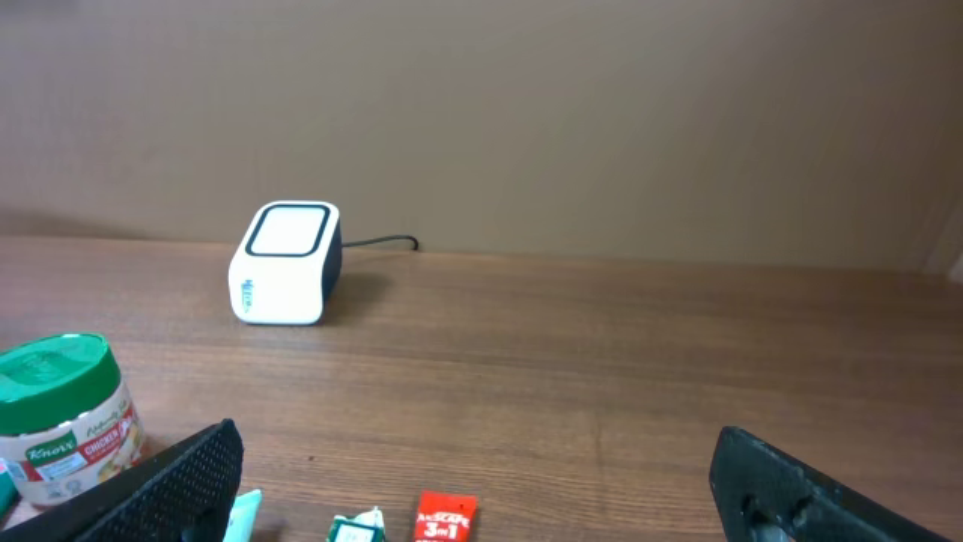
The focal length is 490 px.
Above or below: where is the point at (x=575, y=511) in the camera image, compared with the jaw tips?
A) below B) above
A) below
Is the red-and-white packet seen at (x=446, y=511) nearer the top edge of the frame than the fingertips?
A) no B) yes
A) no
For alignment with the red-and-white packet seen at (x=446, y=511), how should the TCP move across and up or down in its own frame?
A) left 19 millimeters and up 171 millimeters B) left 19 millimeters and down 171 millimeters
B) left 19 millimeters and down 171 millimeters
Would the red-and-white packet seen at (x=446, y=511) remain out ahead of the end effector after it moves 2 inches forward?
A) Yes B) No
A) Yes
